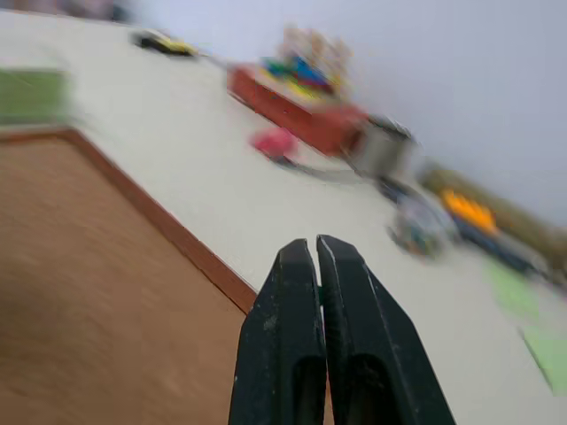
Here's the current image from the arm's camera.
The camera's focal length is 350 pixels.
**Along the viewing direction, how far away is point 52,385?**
16.1 cm.

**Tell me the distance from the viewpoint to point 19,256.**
21.3 cm.

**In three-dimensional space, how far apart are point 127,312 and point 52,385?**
5.1 cm.

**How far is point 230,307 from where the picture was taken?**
22.9 cm.

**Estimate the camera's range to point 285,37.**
71.0 cm.

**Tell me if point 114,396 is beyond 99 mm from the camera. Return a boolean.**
True

